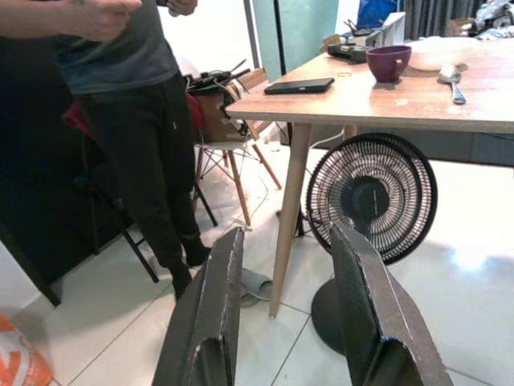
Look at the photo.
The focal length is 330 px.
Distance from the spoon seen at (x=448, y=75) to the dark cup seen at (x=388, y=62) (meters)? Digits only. 0.137
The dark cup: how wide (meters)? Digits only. 0.089
